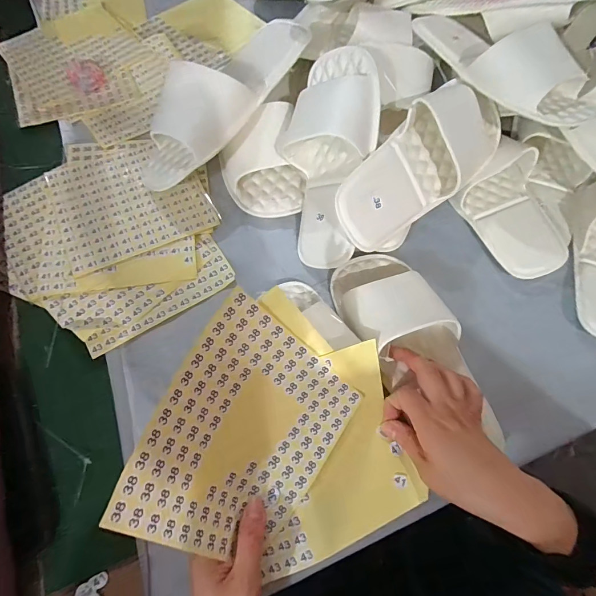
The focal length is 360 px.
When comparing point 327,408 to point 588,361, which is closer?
point 327,408

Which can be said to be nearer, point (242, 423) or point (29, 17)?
point (242, 423)

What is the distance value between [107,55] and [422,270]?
21.44 inches

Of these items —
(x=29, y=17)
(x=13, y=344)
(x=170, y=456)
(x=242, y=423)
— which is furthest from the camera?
(x=29, y=17)

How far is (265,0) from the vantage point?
1.996 feet

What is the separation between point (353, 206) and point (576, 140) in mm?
283

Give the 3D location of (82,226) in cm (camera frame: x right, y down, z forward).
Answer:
(-24.8, -8.2, 41.6)

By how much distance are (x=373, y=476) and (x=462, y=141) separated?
14.21 inches

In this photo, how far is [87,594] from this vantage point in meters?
0.30

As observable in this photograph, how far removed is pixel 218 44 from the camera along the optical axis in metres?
0.56

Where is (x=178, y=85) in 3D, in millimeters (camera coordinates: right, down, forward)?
(-128, -227, 387)

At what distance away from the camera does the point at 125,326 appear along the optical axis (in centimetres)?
37.8

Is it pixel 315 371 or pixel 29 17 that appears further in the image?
pixel 29 17

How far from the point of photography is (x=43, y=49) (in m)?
0.53

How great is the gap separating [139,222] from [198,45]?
327mm

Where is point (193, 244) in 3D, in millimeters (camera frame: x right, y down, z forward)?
(-121, -62, 417)

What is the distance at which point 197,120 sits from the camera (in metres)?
0.38

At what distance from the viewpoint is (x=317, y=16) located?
0.50m

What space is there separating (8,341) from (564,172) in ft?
2.21

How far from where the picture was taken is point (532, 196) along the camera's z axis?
447 mm

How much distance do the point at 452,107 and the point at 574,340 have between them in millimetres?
288

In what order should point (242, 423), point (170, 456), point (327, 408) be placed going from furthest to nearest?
point (327, 408), point (242, 423), point (170, 456)

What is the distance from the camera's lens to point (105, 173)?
0.45m
